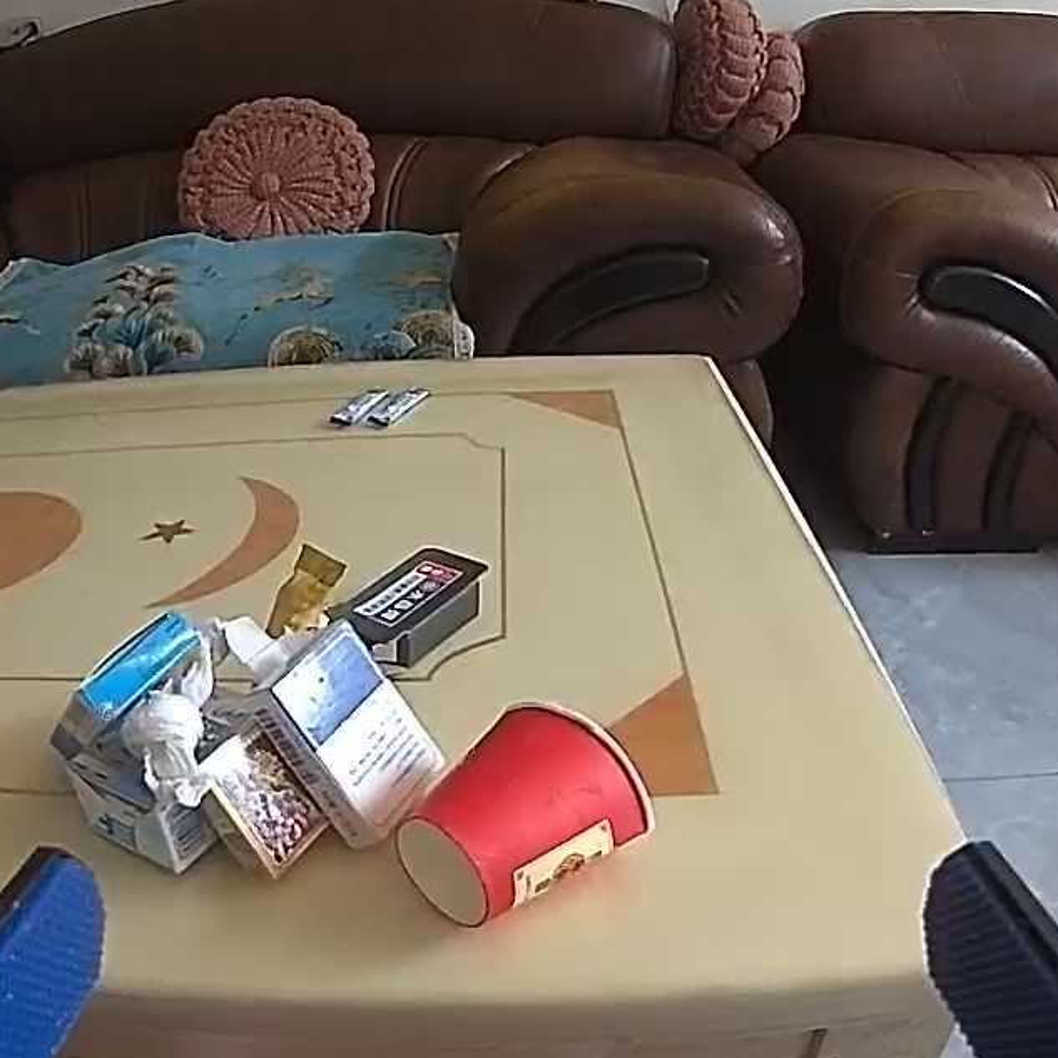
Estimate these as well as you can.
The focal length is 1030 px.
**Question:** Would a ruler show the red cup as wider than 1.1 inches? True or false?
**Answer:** true

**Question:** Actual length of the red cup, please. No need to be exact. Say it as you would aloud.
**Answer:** four inches

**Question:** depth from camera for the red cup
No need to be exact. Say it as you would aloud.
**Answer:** sixteen inches

